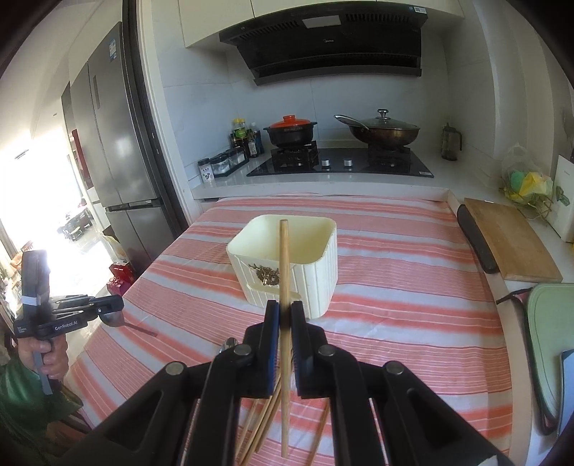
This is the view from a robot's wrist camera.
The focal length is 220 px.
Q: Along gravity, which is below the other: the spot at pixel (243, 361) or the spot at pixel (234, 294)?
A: The spot at pixel (234, 294).
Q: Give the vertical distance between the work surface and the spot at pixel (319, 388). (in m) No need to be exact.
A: 0.23 m.
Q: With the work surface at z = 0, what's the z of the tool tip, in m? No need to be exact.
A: 0.21 m.
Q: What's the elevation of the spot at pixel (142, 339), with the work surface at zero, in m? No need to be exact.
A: 0.00 m.
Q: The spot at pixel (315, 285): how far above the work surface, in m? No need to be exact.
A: 0.08 m.
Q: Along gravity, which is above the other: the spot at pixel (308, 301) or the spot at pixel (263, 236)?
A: The spot at pixel (263, 236).
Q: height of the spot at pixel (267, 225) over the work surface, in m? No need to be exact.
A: 0.10 m.
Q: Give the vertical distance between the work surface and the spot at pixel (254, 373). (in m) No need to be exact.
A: 0.24 m.
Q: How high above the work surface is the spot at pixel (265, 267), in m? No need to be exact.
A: 0.11 m.
